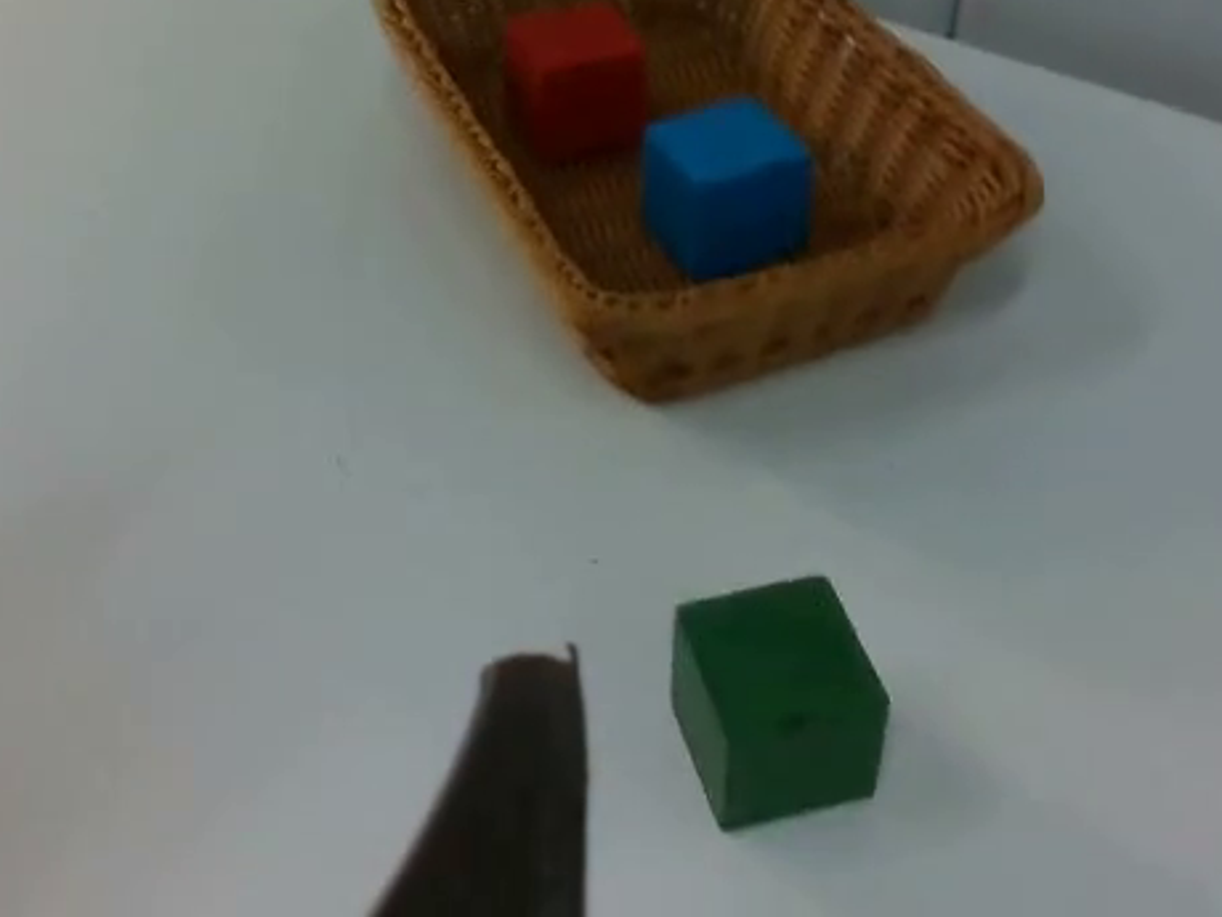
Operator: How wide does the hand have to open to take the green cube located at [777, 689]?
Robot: 6.3 centimetres
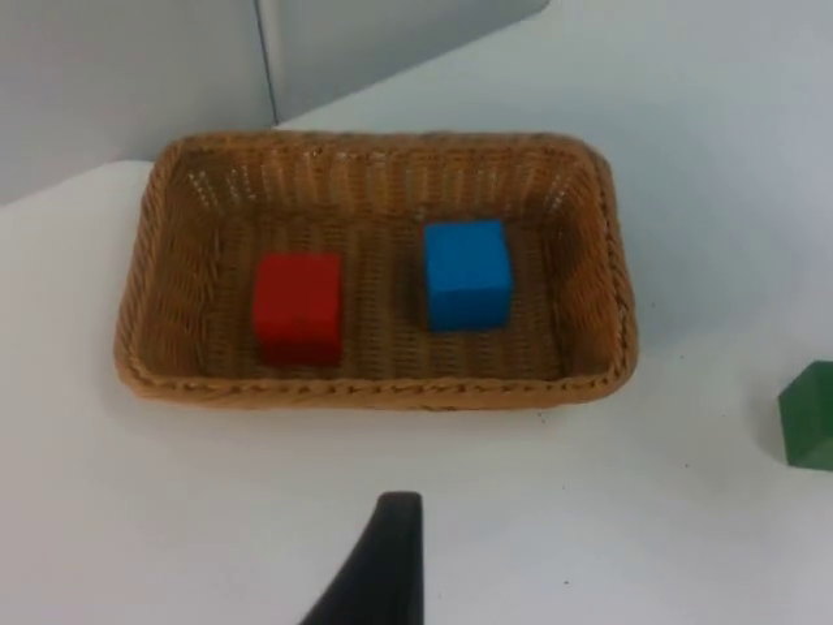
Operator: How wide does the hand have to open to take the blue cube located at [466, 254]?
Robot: 5.1 centimetres
